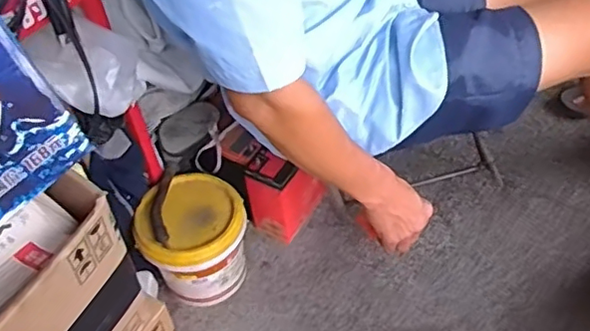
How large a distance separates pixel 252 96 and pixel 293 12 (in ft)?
0.34

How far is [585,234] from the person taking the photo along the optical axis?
1058 millimetres

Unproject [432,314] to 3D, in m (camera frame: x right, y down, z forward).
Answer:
(0.228, 0.247, 0.966)

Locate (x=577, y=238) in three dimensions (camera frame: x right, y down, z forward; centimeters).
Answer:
(51.2, 13.3, 105.3)

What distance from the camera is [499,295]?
38.76 inches

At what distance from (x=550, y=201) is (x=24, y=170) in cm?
95.0

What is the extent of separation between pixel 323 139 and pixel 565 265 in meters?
0.57

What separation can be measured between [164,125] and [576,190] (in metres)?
0.79

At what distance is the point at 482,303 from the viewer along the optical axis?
0.98 m

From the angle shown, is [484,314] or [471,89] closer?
[471,89]

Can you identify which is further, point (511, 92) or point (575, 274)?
point (575, 274)

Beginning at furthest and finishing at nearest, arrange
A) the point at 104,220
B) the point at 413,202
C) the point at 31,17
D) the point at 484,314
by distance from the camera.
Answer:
the point at 484,314, the point at 413,202, the point at 31,17, the point at 104,220

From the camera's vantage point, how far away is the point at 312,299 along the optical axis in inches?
39.65

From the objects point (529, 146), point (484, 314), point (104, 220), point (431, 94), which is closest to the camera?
point (104, 220)

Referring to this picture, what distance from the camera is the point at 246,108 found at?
677mm

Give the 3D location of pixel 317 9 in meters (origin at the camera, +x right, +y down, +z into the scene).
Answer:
(0.029, -0.199, 0.740)

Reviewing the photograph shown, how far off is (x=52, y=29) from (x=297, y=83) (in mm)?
307

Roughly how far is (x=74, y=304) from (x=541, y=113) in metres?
1.06

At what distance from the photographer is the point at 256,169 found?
3.242ft

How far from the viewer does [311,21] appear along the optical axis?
734mm

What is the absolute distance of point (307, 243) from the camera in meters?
1.08

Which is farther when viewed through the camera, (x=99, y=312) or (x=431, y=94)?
(x=431, y=94)

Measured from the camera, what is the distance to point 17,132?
0.49m
